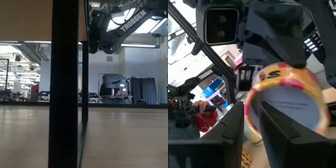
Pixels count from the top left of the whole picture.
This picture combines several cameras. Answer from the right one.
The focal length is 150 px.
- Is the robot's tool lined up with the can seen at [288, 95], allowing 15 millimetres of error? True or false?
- False
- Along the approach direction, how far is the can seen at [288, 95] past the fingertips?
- About 0.7 centimetres
